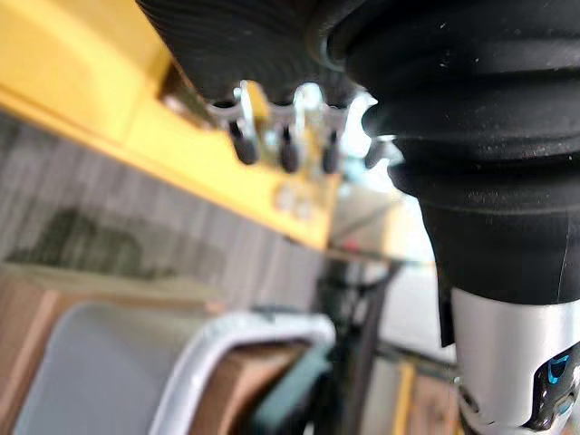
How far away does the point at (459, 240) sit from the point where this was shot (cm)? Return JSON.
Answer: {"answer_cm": 8}
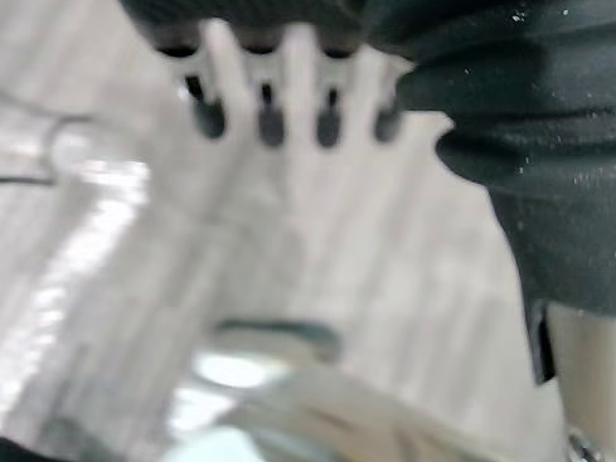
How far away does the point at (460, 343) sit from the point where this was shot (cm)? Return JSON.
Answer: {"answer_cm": 60}
